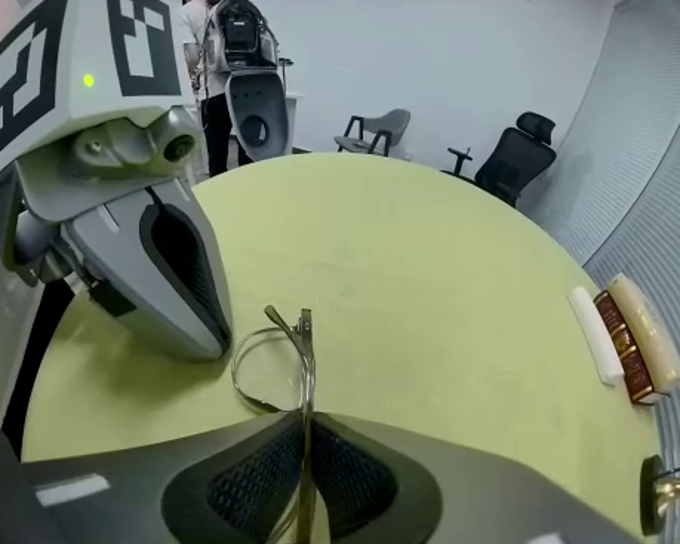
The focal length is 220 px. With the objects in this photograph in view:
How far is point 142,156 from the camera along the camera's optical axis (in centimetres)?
7.1

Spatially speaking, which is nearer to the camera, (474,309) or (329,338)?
(329,338)

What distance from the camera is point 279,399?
120 mm

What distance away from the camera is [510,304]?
24.8 centimetres

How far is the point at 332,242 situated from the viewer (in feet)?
0.803

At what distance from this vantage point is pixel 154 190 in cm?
9.2

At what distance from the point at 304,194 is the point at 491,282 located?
276mm

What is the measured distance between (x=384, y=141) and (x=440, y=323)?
190.0 centimetres

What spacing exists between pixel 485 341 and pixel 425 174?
0.452 metres

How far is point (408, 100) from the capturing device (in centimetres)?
181.2

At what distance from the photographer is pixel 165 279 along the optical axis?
85 mm

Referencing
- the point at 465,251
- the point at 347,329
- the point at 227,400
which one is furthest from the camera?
the point at 465,251

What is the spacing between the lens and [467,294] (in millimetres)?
237

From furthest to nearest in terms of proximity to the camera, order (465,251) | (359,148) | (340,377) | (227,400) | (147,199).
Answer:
(359,148) > (465,251) > (340,377) > (227,400) > (147,199)

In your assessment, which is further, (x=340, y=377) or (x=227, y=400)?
(x=340, y=377)

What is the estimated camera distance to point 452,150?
5.560ft

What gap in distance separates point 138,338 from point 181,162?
0.127 meters

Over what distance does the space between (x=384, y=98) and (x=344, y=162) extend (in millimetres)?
2061

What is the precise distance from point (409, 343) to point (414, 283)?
0.071m

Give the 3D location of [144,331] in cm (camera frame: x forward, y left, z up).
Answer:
(8.1, 9.4, -2.7)

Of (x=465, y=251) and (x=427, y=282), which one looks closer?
(x=427, y=282)

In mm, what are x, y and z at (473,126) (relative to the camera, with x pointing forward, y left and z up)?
(1706, -1187, 1280)

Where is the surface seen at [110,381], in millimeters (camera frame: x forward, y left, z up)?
(91, 152, -70)
